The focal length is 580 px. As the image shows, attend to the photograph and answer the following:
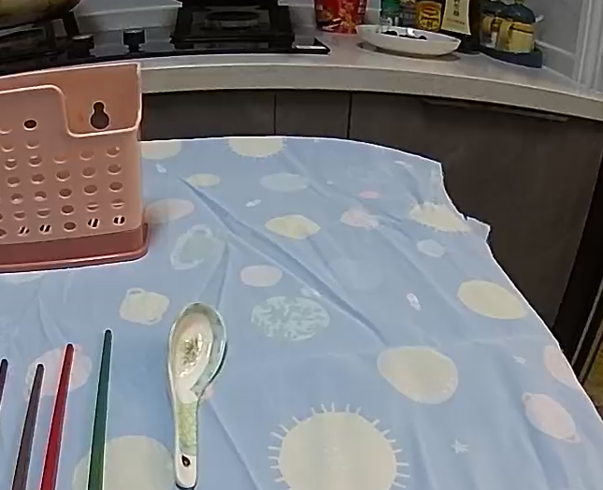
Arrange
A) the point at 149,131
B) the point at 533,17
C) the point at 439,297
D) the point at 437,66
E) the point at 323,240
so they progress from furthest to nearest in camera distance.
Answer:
the point at 533,17
the point at 437,66
the point at 149,131
the point at 323,240
the point at 439,297

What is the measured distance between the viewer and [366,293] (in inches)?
16.34

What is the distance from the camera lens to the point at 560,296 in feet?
3.859

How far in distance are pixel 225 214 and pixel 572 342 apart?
40.05 inches

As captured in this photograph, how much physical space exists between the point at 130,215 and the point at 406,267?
0.216m

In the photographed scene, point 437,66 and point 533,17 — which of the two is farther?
point 533,17

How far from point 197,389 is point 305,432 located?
0.216 feet

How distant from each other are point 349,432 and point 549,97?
0.853 metres

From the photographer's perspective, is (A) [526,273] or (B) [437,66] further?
(A) [526,273]

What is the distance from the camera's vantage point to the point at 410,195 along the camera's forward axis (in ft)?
1.925

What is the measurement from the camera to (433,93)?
0.916 m

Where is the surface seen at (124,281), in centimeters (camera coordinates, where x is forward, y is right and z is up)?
(41.1, -12.9, -2.4)

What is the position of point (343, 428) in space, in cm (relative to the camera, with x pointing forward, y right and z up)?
(29.5, 2.3, -9.6)

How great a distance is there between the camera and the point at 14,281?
0.406m

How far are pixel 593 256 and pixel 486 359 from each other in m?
0.913

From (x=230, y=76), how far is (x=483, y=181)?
479mm

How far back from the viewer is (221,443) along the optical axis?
279mm

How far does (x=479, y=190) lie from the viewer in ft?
3.363

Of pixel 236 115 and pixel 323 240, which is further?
pixel 236 115

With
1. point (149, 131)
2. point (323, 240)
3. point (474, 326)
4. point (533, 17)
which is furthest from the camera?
point (533, 17)

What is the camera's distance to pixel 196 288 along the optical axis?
15.93 inches

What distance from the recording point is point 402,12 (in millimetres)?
1266

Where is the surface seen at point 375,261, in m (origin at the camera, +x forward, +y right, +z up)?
(0.456, 0.058, -0.012)
